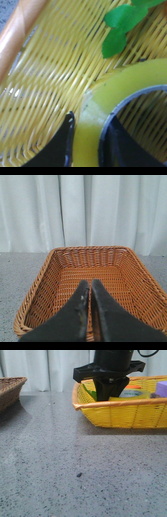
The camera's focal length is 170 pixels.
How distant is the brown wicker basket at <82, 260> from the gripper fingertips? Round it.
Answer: About 41 centimeters.
